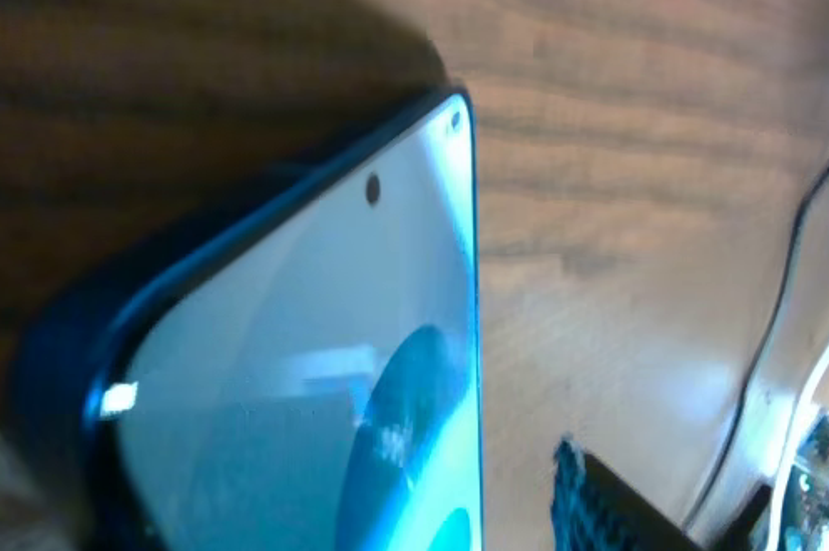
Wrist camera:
Q: How far am I from the phone, measured at the fingertips, in cm?
A: about 4.5 cm
